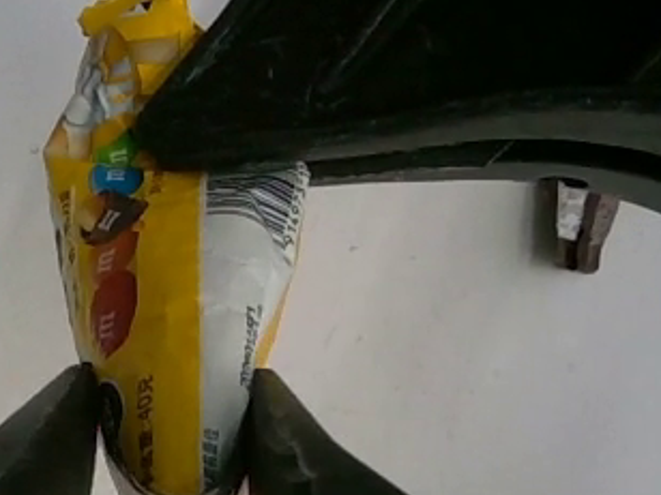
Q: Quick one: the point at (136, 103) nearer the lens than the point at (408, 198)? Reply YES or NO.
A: YES
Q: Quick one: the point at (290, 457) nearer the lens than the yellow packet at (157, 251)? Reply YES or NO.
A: YES
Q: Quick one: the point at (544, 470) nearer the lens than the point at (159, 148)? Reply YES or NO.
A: NO
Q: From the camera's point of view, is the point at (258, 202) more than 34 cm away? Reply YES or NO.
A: NO
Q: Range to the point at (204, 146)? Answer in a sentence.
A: It's 14.2 cm away.
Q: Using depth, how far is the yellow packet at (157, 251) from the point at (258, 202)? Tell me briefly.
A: Around 1.9 cm, point to point.
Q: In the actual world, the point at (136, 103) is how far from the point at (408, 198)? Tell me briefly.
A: About 23.8 cm, straight-line.
